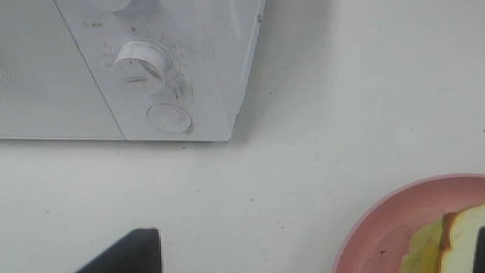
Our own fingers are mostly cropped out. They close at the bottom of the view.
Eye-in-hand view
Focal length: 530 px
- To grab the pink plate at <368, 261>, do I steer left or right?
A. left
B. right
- B. right
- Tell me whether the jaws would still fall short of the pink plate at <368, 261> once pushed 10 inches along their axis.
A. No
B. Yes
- A. No
